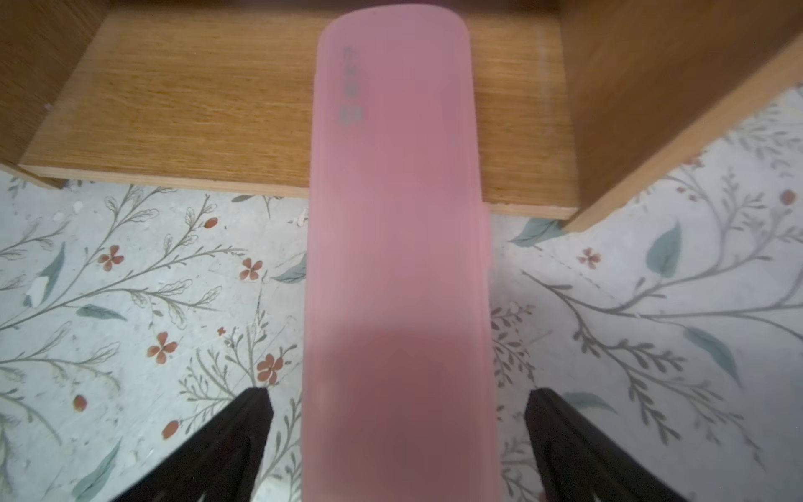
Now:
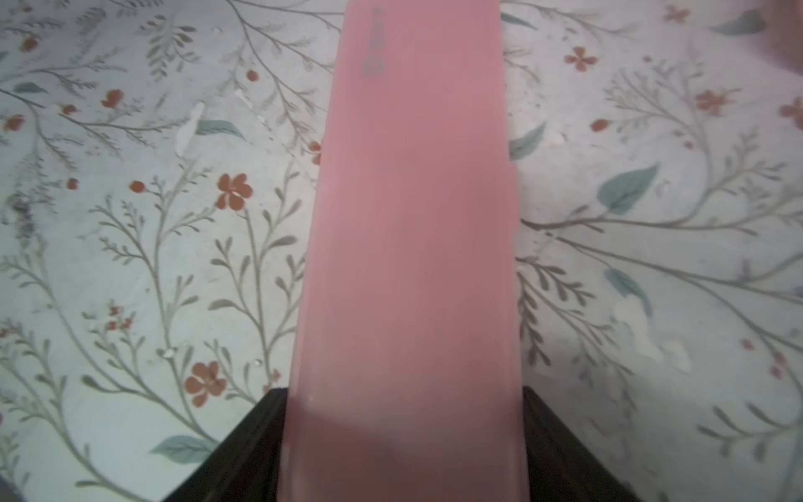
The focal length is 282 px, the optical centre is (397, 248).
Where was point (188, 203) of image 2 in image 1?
out of view
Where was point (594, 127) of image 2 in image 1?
[163, 436]
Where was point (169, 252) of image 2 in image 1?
out of view
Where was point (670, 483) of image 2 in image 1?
out of view
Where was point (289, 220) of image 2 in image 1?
out of view
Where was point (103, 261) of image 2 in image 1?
out of view
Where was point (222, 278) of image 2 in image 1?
out of view
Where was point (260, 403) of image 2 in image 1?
on the gripper
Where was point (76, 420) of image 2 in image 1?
out of view
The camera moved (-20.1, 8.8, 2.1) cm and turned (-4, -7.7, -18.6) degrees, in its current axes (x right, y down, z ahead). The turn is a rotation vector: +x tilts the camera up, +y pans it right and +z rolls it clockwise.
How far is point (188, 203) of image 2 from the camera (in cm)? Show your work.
Same point in image 1: out of view, so can't triangulate
Estimated depth ≈ 13.6 cm
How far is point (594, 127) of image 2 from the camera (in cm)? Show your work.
Same point in image 1: (163, 436)
Lens distortion: small, but non-square pixels can throw off triangulation
Estimated depth ≈ 13.0 cm
